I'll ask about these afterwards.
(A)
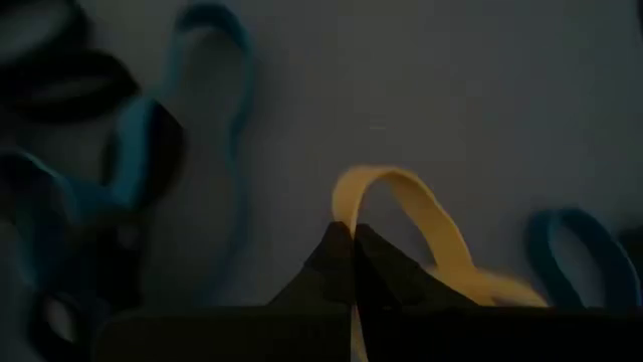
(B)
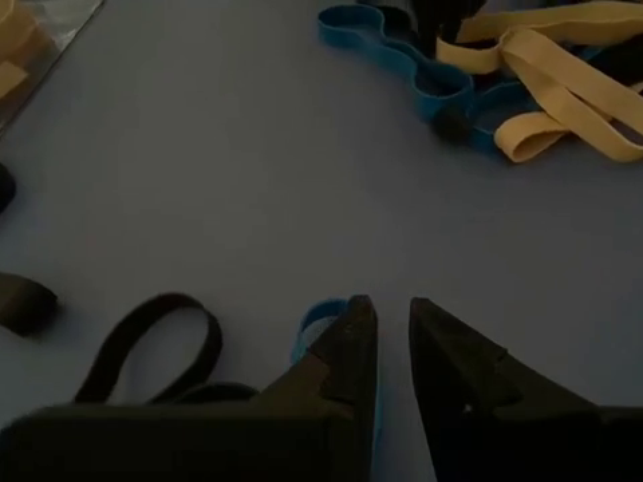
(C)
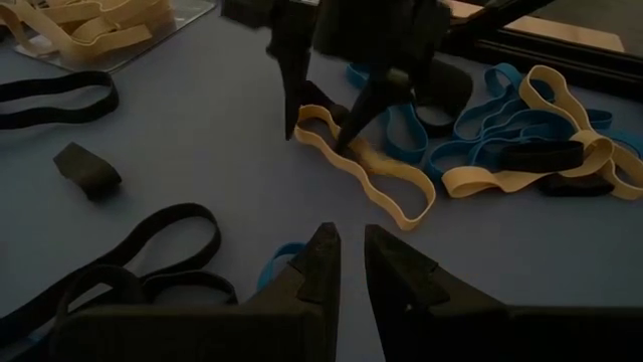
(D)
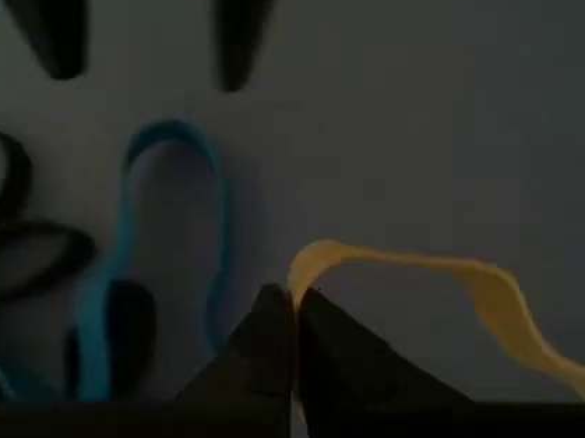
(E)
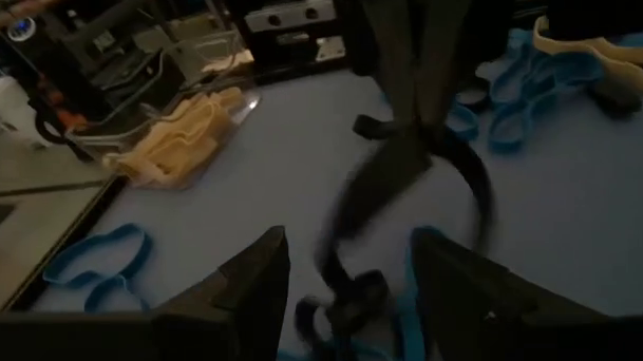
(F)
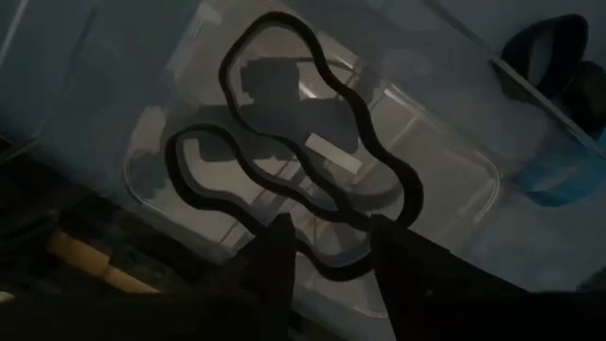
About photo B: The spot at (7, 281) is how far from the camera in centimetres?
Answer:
23.1 cm
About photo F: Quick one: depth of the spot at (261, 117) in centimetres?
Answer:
18.9 cm
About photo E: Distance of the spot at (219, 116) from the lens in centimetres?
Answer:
50.1 cm
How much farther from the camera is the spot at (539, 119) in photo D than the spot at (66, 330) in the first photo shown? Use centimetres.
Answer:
5.2 cm
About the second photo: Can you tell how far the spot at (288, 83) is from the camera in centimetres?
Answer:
31.4 cm
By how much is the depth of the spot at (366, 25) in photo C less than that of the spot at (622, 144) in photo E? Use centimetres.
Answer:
11.8 cm
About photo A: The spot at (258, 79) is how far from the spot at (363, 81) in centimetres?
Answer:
5.8 cm
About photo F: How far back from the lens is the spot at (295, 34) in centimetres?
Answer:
17.7 cm
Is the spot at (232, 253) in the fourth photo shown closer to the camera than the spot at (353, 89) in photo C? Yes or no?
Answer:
Yes
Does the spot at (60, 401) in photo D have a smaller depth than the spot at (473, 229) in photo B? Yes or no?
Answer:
Yes
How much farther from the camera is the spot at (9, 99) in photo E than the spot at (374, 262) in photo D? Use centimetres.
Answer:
267.5 cm
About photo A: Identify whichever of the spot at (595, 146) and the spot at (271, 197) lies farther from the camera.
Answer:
The spot at (595, 146)
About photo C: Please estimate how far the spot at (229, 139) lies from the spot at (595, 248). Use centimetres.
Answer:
30.8 cm
